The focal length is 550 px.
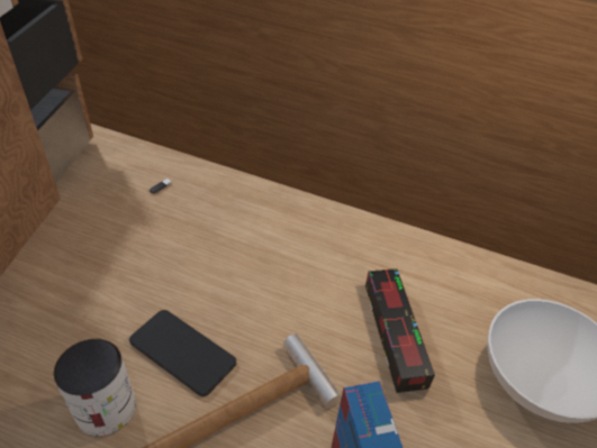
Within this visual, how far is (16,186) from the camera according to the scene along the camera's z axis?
33.95 inches

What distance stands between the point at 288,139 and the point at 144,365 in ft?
2.22

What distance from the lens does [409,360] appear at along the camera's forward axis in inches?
29.07

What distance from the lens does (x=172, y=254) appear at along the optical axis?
90.9 centimetres

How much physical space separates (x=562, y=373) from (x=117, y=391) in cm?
60.5

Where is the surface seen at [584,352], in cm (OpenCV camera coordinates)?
(41.4, 18.6, 77.7)

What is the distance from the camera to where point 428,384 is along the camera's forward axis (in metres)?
0.74

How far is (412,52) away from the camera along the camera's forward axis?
3.359ft

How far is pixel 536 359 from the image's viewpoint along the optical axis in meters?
0.79

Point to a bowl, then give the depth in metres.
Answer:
(557, 360), 0.787 metres

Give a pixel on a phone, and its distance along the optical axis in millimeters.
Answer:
(183, 352), 769 millimeters

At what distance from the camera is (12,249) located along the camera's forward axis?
881 mm

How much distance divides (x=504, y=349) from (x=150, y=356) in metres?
0.51

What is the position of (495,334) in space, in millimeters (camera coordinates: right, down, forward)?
(284, 159, 779)

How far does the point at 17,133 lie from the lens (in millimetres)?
843
